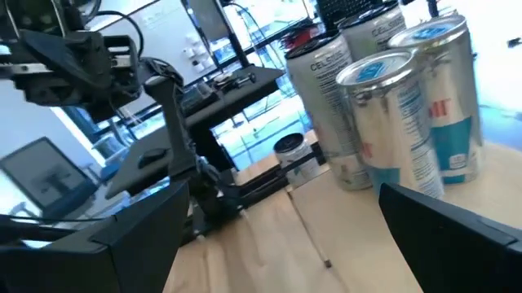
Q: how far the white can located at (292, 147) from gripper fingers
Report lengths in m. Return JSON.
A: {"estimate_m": 0.309}
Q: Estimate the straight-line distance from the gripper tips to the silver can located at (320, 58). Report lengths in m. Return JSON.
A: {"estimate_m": 0.144}
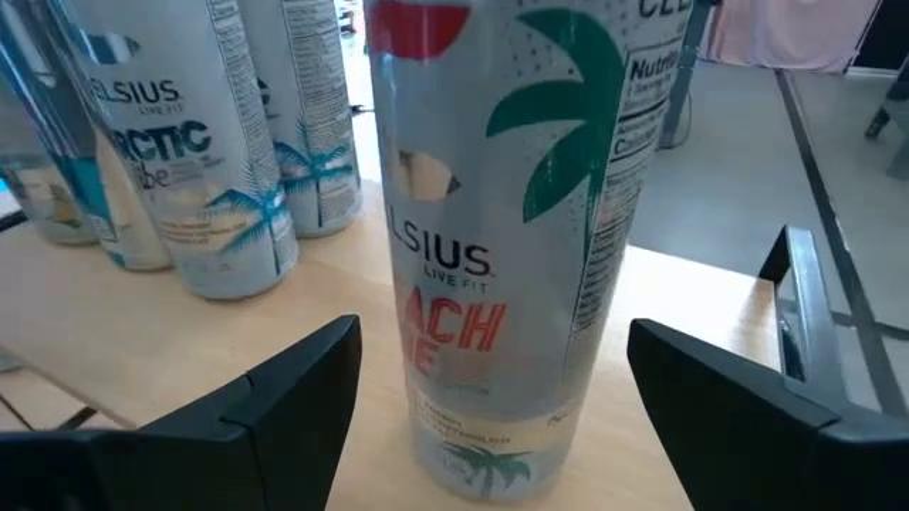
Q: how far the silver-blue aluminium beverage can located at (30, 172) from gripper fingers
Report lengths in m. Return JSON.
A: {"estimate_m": 0.259}
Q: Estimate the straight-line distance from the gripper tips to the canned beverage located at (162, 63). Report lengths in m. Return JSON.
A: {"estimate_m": 0.146}
